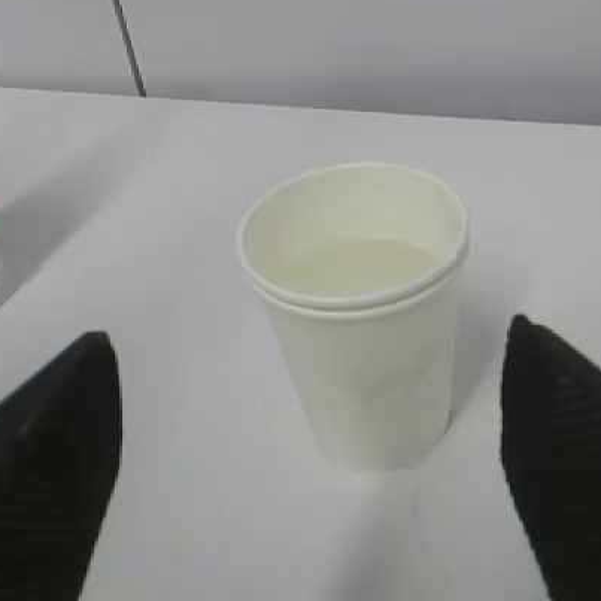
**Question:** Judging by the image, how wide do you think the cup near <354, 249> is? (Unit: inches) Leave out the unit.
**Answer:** 2.4

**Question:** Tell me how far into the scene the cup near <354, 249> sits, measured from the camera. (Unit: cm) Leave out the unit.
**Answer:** 27.7

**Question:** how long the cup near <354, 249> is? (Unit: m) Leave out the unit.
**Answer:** 0.106

